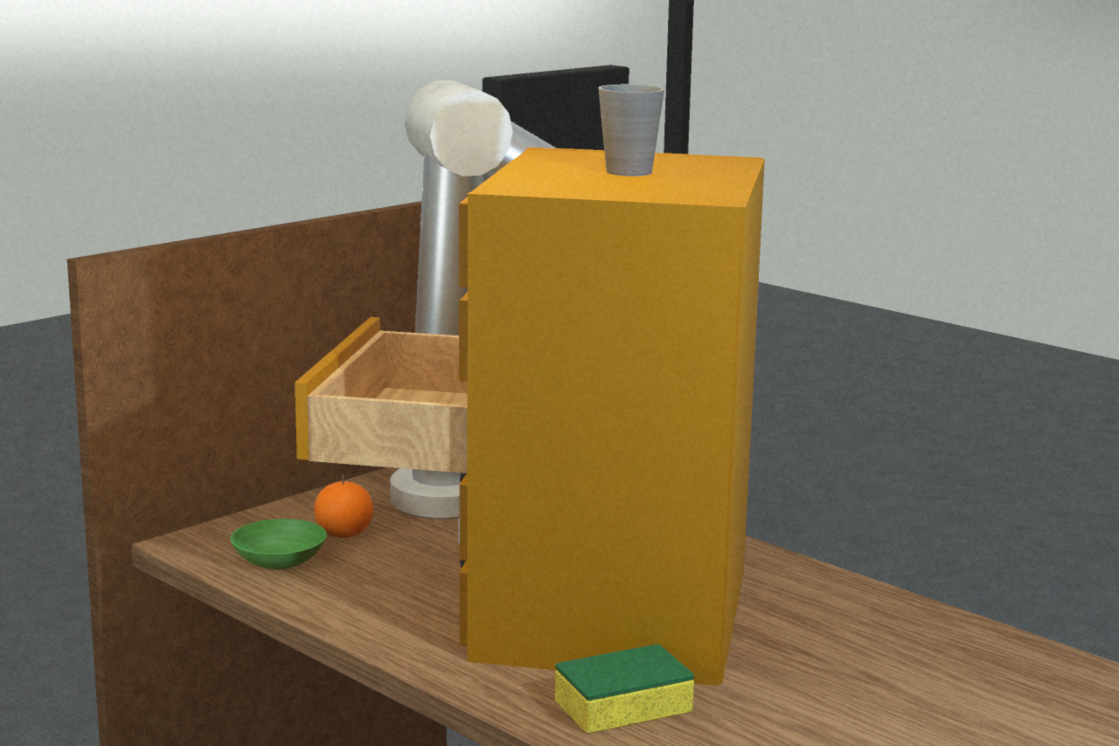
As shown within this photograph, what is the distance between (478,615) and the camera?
1.713 meters

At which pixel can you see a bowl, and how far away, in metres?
[278, 542], 2.005 metres

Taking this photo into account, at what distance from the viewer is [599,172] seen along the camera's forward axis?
1721mm

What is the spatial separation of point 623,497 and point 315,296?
0.726 meters

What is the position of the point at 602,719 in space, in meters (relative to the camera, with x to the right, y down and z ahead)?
(0.041, 0.325, 1.590)

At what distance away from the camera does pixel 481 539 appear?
5.543ft

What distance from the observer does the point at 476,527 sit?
1687 mm

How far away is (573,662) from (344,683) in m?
0.850

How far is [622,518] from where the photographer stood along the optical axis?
1656 millimetres

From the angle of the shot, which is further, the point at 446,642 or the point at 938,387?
the point at 938,387

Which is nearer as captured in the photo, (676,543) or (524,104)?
(676,543)

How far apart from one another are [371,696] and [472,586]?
0.815 metres

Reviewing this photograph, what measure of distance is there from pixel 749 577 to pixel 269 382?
0.684 metres

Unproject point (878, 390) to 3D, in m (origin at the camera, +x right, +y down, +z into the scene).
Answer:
(1.072, 0.060, 5.705)

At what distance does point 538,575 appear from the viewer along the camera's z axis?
168.9 centimetres

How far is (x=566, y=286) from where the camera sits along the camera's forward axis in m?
1.601

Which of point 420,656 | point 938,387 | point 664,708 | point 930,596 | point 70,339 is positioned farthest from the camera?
point 70,339

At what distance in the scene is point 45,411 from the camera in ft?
17.515
